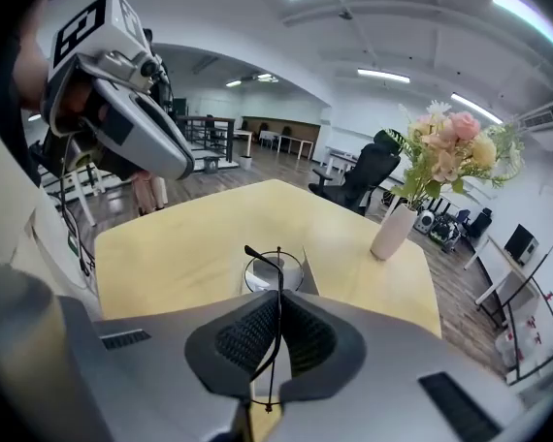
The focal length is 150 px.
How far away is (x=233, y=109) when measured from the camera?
5.003m

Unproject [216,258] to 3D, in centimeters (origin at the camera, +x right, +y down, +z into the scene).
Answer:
(-9.7, 6.1, 22.7)

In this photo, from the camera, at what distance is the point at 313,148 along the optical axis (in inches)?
195.86

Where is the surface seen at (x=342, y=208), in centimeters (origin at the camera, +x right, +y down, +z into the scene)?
(23.1, -4.2, 48.4)

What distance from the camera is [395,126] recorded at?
3142 mm

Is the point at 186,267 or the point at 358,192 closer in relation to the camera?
the point at 186,267

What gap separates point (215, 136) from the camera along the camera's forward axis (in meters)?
2.990

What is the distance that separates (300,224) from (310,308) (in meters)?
0.283

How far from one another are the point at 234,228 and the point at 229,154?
10.141 feet

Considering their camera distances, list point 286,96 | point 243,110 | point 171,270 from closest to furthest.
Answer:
1. point 171,270
2. point 286,96
3. point 243,110

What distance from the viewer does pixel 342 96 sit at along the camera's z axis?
3646 mm

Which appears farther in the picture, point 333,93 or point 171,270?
point 333,93

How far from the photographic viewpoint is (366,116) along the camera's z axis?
354.8 cm

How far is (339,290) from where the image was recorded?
0.695 feet

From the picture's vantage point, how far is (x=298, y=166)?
416.9cm

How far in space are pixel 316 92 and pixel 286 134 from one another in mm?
2117

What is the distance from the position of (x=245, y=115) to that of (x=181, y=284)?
702.0 centimetres

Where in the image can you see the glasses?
(275,270)
